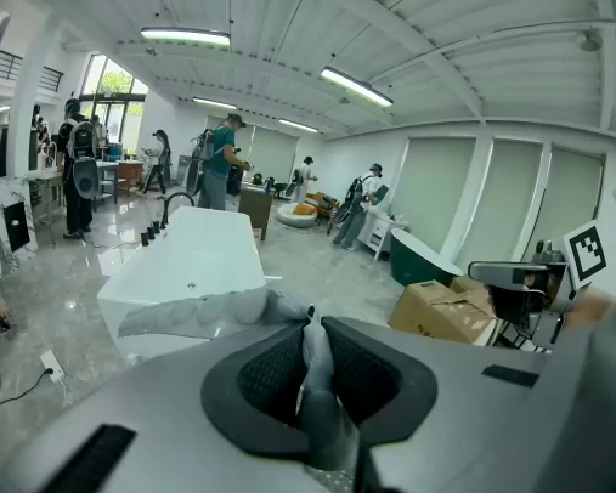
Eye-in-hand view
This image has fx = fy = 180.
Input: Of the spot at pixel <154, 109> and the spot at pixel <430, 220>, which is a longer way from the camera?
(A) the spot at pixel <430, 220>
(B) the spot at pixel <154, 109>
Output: B
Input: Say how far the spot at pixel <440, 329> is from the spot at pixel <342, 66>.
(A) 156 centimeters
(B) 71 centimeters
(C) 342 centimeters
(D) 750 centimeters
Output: C
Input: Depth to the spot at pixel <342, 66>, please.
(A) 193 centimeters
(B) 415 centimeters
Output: A
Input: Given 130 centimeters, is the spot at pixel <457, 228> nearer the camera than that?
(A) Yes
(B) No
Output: B
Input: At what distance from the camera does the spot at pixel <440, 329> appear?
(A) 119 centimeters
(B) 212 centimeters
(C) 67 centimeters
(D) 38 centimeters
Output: A
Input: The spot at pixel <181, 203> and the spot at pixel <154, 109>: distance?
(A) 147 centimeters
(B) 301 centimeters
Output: B
